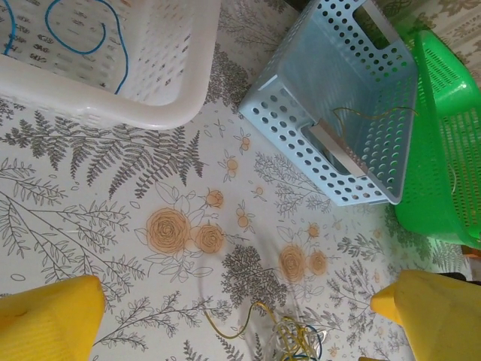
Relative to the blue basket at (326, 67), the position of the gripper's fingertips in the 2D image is lower.
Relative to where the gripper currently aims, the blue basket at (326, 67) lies 0.130 m to the right and 0.032 m up.
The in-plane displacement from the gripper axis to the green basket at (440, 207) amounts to 0.264 m to the right and 0.132 m down.
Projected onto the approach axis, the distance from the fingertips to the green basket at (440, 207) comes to 0.270 m.
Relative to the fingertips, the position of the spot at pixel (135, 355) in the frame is lower.
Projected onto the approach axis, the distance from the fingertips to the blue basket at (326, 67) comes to 0.428 m.
